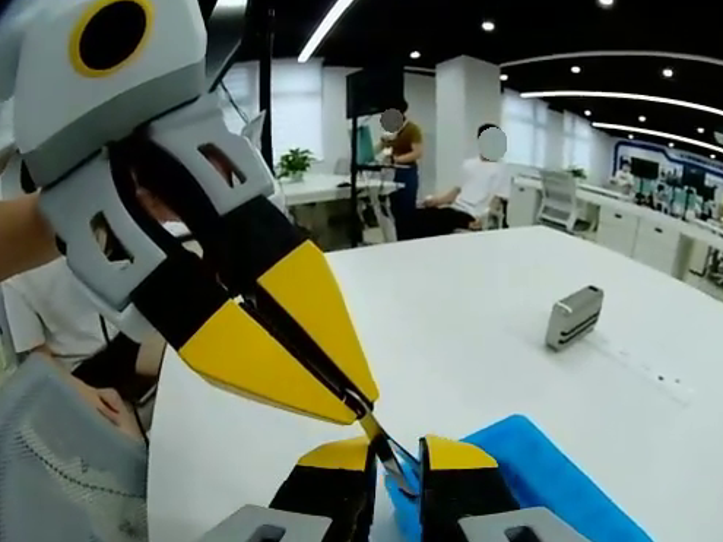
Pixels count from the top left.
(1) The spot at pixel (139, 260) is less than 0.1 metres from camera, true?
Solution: yep
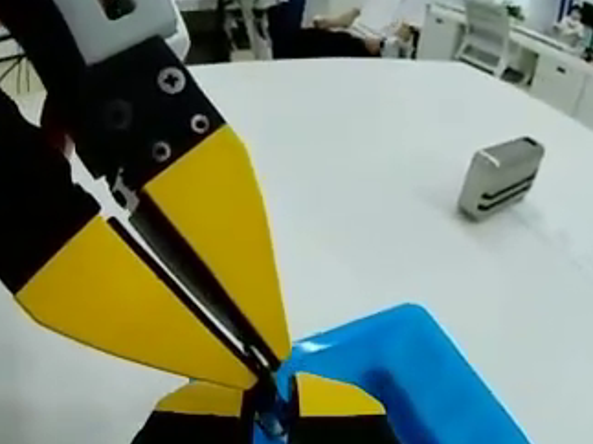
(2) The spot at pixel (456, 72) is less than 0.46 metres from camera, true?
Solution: nope
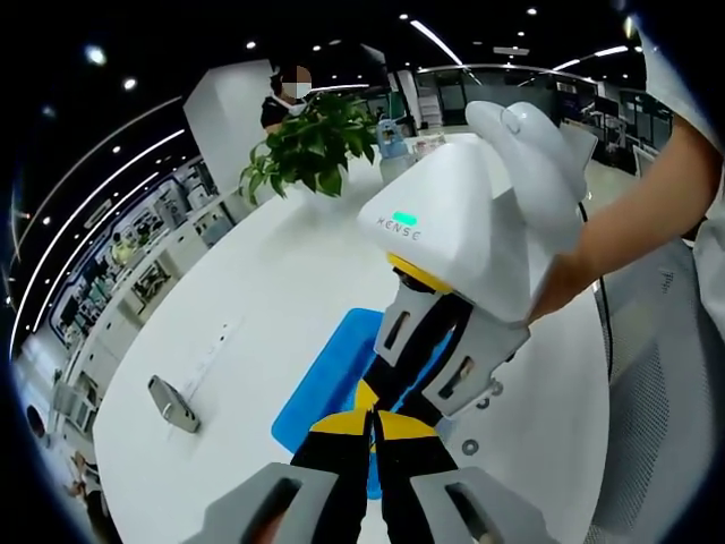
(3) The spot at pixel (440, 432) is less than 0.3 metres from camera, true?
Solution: yep
